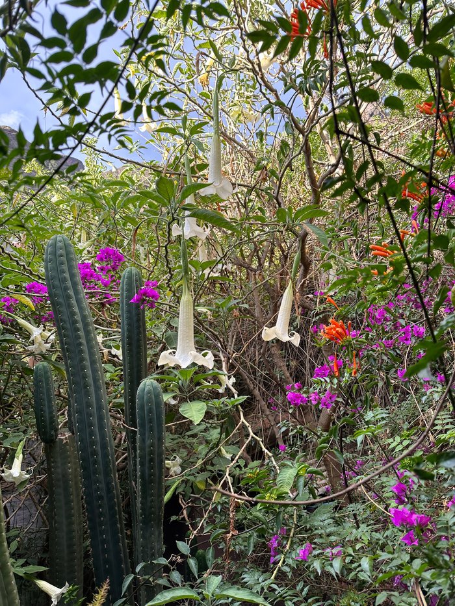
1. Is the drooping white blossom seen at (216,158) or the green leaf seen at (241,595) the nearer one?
green leaf
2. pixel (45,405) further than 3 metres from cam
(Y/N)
N
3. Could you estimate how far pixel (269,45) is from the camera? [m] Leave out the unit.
1.21
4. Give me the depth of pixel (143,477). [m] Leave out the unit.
1.96
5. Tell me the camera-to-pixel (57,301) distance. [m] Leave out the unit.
2.08
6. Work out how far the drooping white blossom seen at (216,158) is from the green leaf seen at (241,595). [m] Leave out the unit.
1.08
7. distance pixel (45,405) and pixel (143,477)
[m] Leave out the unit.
0.41
